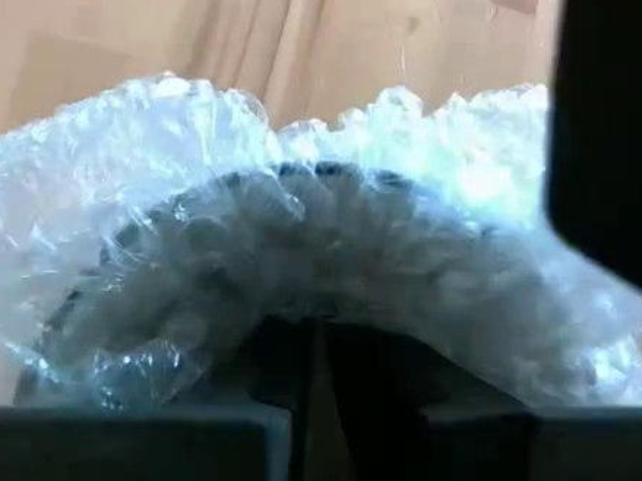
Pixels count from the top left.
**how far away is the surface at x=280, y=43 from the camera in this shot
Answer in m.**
0.140

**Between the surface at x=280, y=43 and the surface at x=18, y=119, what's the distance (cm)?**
7.7

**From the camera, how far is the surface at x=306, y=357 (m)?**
0.076

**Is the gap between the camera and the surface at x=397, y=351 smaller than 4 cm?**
No

